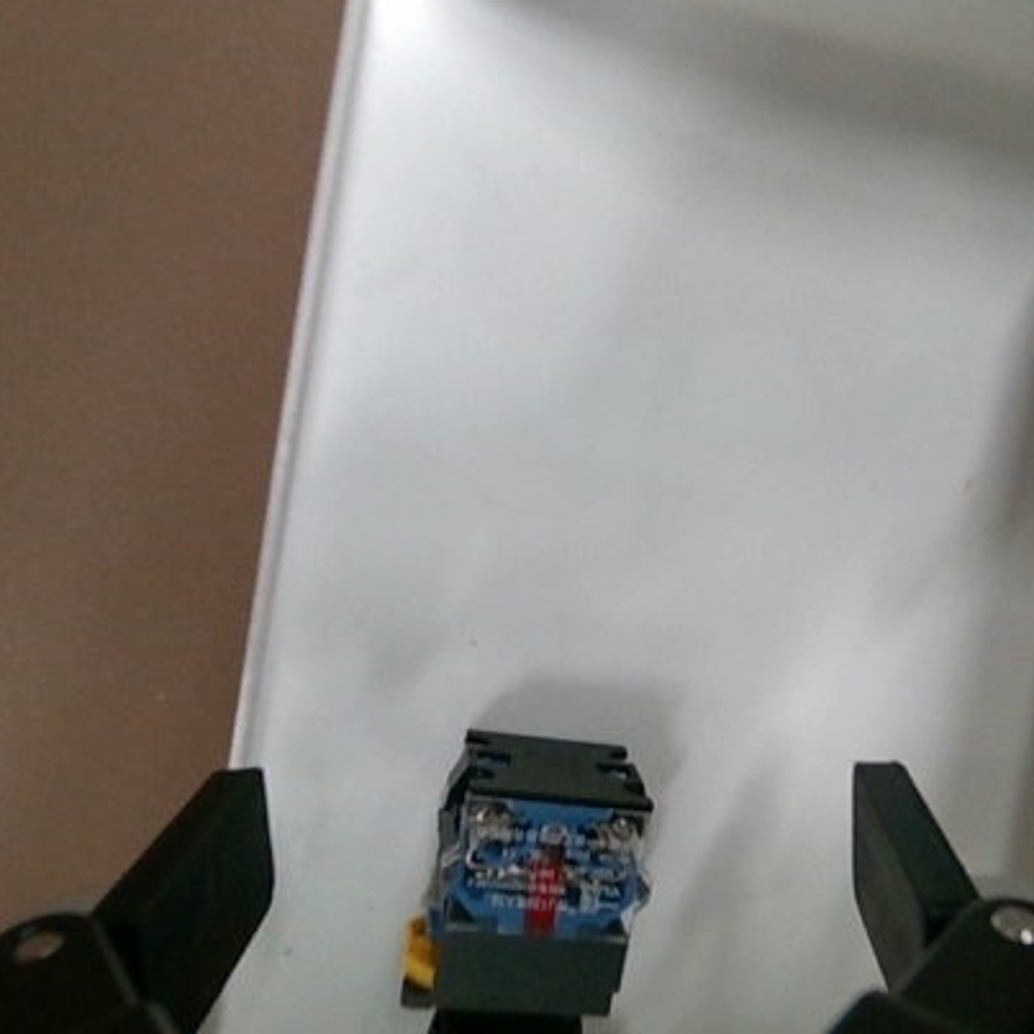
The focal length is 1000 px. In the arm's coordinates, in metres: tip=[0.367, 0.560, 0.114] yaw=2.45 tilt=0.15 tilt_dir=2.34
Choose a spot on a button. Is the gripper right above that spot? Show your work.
Button: at (542, 881)
Where the gripper would land: (545, 694)
Error right in the picture: about -0.004 m
Error up in the picture: about -0.020 m
Picture right, in the arm's axes = (cos(yaw), sin(yaw)) = (cos(2.45), sin(2.45)) = (-0.770, 0.638)
Picture up, in the arm's axes = (-sin(yaw), cos(yaw)) = (-0.638, -0.770)
Move = error right * picture right + error up * picture up = -0.004 * (-0.770, 0.638) + (-0.020) * (-0.638, -0.770) = (0.016, 0.013) m
New position = tip + move = (0.367, 0.560) + (0.016, 0.013) = (0.383, 0.573) m
Distance to move = sqrt(0.016^2 + 0.013^2) = 0.021 m
Lined up (within 0.02 m)? 0.021 >= 0.02, so no
